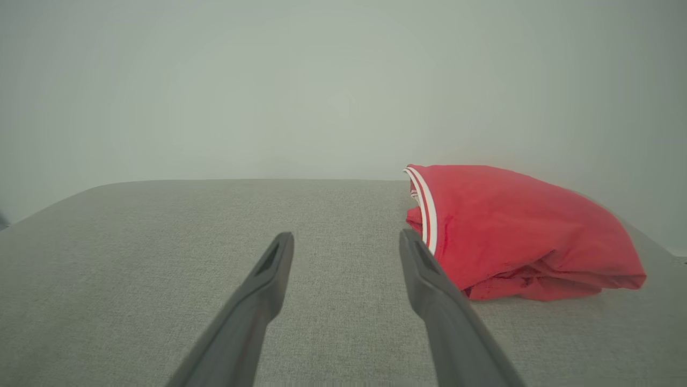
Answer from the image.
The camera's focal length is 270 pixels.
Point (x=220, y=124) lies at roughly 695 mm from the camera.
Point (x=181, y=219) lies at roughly 403 mm from the camera.
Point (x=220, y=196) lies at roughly 467 mm from the camera.
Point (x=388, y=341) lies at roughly 229 mm from the camera.
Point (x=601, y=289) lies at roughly 260 mm from the camera.
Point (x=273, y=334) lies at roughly 237 mm from the camera.
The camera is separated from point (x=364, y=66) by 571 mm.
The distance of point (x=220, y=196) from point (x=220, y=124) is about 323 mm.
